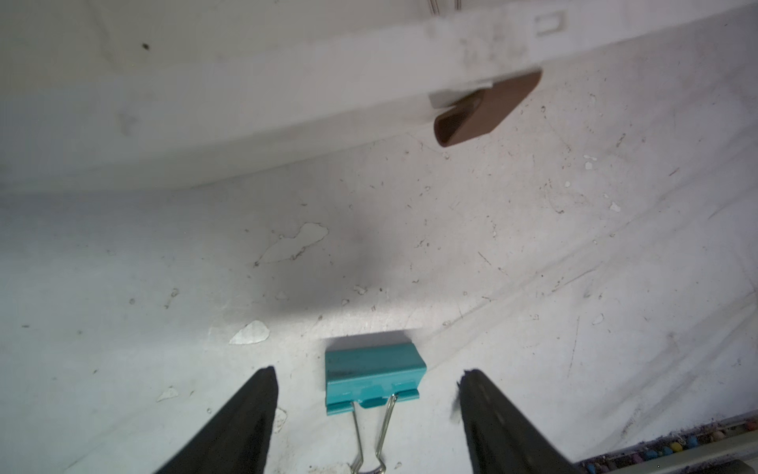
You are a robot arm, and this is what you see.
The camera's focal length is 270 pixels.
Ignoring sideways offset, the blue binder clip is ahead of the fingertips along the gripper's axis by 23 millimetres.
